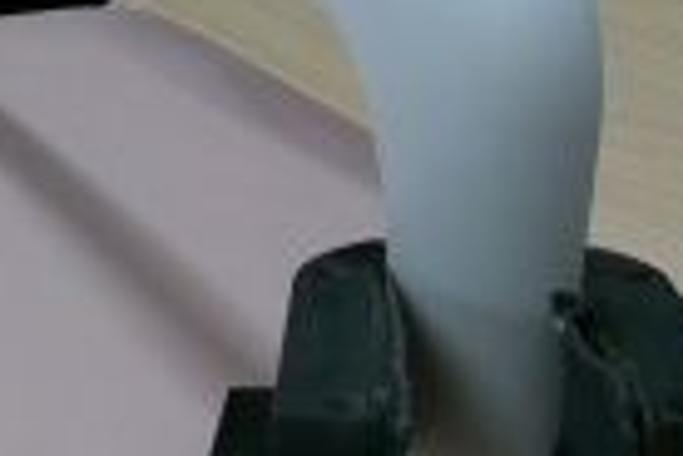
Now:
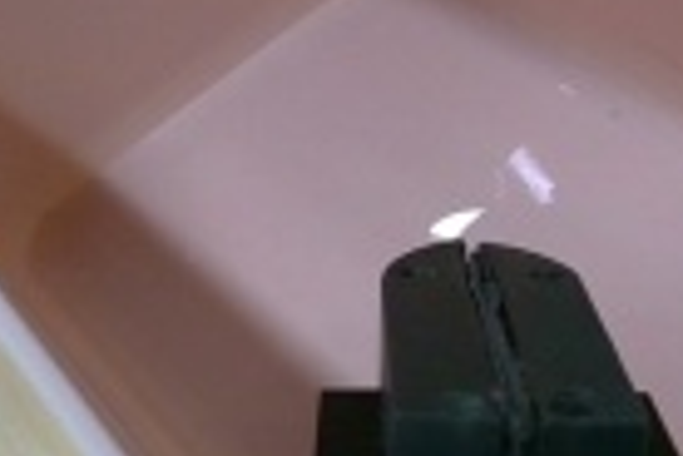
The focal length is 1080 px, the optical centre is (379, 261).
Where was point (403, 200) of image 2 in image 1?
out of view
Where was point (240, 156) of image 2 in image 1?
out of view
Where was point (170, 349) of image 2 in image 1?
out of view
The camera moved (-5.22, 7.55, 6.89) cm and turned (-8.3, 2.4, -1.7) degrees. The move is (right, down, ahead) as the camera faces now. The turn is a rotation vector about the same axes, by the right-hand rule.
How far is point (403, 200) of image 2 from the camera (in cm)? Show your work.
Match in image 1: out of view, so can't triangulate
Depth by eye ≈ 26.6 cm
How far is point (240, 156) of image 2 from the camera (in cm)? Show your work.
Match in image 1: out of view, so can't triangulate
Depth by eye ≈ 28.4 cm
